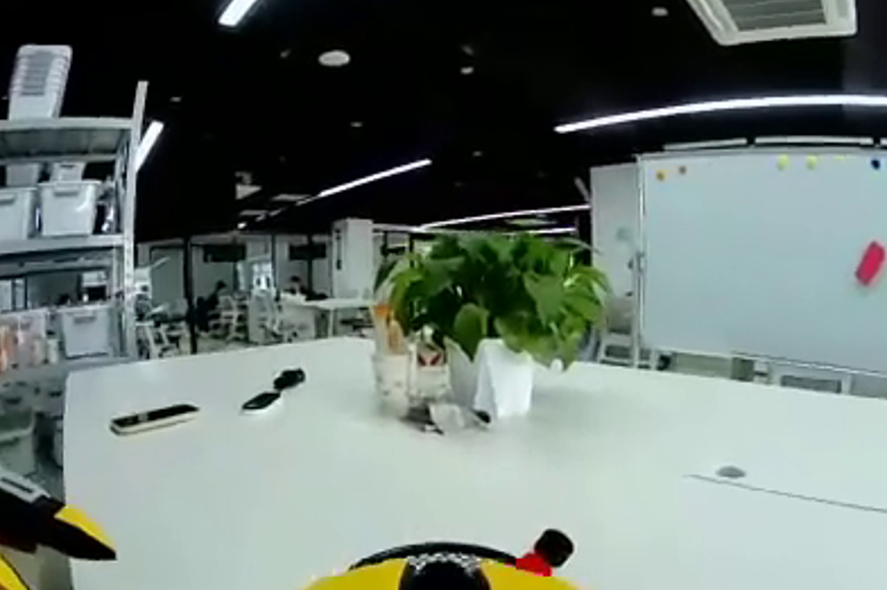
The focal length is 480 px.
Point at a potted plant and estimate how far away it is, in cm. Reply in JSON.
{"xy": [503, 301], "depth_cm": 67.5}
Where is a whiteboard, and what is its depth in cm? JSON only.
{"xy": [754, 233], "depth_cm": 105.2}
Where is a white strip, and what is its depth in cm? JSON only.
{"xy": [657, 114], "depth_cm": 352.3}
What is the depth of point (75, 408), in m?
0.812
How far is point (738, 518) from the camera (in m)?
0.364
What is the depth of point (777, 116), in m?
3.131
